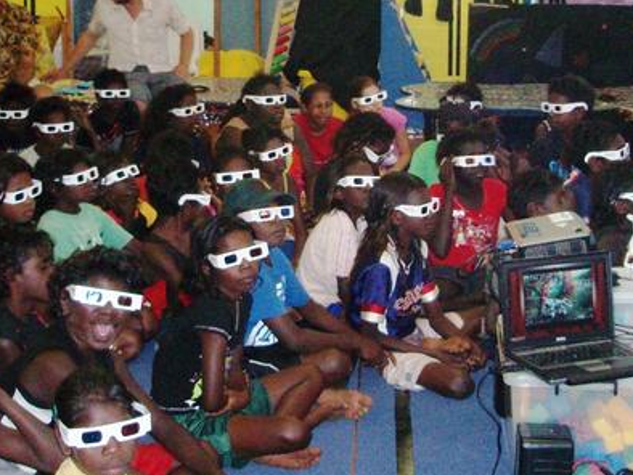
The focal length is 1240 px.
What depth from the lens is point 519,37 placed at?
348 inches

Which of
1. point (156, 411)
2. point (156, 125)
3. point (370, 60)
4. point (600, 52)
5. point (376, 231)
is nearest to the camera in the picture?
point (156, 411)

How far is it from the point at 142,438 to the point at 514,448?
145cm

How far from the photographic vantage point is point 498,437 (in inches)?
187

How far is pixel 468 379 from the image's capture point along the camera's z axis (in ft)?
16.8

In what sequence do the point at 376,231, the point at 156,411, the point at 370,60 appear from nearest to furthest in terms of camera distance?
the point at 156,411, the point at 376,231, the point at 370,60

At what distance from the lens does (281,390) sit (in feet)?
15.6

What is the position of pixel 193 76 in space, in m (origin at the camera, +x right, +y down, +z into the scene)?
(-1.09, -1.44, 11.05)

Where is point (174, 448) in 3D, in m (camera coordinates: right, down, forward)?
(-0.44, 0.66, 3.88)

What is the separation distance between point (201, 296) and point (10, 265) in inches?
26.8

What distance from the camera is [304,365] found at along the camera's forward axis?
4.88 meters

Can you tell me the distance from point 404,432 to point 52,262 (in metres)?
1.53

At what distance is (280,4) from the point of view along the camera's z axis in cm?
1132

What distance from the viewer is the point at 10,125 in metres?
6.92

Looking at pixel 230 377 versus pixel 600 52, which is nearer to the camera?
pixel 230 377

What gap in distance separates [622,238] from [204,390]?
6.48ft

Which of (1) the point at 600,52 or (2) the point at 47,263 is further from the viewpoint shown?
(1) the point at 600,52

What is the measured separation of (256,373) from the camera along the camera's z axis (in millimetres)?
4949

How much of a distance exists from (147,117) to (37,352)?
142 inches

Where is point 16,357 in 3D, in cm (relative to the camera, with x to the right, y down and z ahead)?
(-96, 38, 400)

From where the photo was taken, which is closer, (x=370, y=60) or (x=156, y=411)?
(x=156, y=411)

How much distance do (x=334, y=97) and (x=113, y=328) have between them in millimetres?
7004

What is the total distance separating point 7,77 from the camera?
8326mm
